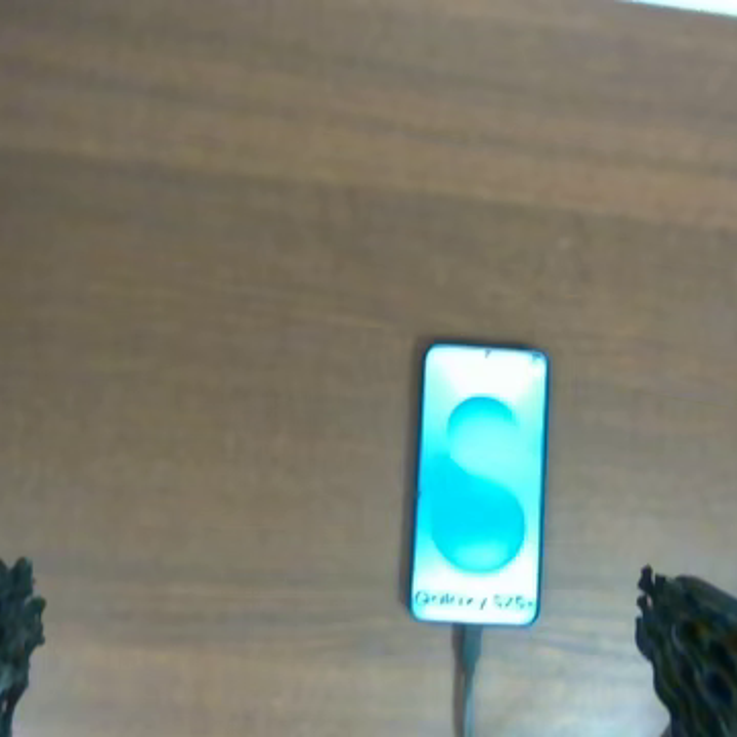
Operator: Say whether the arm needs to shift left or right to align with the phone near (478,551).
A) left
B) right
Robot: B
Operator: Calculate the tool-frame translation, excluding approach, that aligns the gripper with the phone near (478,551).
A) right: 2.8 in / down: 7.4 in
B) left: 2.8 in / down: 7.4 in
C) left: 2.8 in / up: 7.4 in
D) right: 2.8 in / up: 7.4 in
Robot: A
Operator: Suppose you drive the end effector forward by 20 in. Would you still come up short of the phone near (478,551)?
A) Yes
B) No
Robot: B
